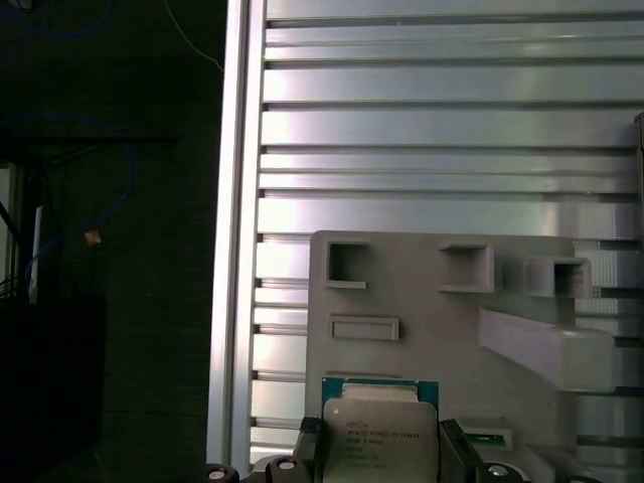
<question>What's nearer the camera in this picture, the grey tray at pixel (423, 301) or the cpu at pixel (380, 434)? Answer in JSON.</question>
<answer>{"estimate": "cpu"}</answer>
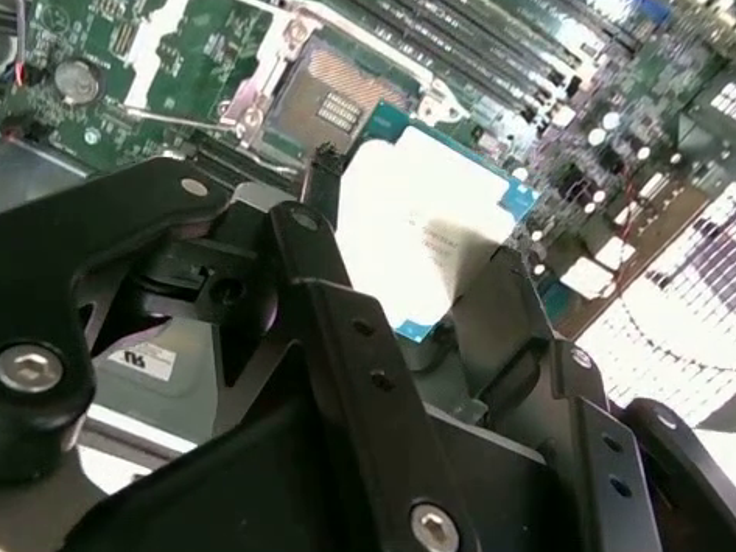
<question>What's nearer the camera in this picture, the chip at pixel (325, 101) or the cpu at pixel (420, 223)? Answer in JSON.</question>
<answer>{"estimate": "cpu"}</answer>
